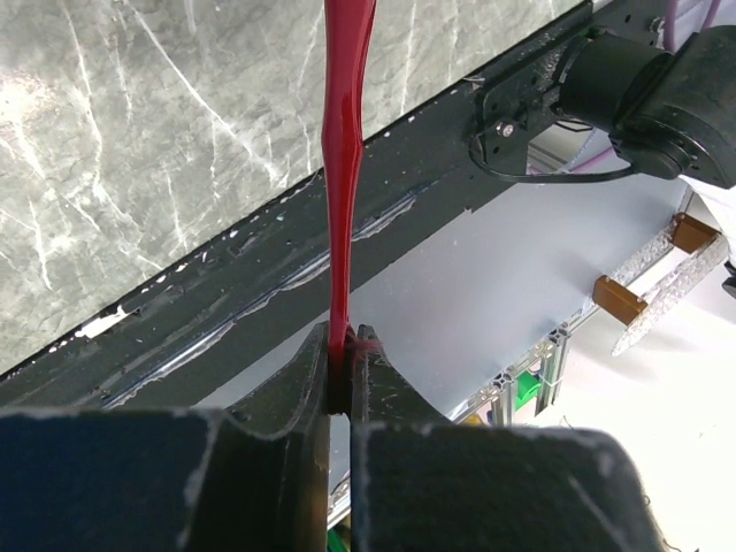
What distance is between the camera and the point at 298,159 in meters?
0.279

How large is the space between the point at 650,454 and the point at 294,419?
5.218 ft

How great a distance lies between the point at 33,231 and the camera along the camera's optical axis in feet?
0.725

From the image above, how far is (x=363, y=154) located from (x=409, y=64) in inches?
2.45

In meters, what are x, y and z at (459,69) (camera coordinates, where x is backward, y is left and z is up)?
(-0.305, -0.063, 0.143)

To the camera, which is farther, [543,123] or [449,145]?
[543,123]

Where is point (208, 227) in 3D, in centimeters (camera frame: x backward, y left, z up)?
(-27.3, 9.6, 3.1)

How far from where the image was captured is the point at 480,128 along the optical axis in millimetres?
342

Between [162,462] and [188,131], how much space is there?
234 mm

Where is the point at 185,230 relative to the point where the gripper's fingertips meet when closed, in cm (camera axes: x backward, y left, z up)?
(-11.7, 10.1, 4.6)

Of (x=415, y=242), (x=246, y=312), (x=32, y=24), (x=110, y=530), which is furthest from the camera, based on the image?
(x=415, y=242)

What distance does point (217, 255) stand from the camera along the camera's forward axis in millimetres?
287

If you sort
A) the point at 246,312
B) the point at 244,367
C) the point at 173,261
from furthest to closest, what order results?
the point at 244,367 → the point at 246,312 → the point at 173,261

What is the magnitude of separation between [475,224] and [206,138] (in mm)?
260

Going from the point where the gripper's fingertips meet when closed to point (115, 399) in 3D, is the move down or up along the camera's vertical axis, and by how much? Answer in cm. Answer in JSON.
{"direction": "down", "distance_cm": 6.5}

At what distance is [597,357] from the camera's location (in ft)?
4.405

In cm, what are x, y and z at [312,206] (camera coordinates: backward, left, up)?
(-30.5, 3.7, 4.9)

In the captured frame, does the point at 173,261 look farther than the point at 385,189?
No

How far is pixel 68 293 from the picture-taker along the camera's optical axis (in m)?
0.250

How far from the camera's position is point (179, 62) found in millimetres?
212

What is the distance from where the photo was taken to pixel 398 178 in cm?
33.3

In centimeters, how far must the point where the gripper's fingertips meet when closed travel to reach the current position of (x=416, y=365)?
38.9

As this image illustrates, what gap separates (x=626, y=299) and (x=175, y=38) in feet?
2.203

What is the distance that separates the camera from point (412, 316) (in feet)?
1.494

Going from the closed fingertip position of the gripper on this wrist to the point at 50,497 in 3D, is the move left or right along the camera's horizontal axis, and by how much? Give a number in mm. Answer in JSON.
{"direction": "left", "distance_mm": 16}

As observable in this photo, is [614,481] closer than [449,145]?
Yes

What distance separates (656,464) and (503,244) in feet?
4.078
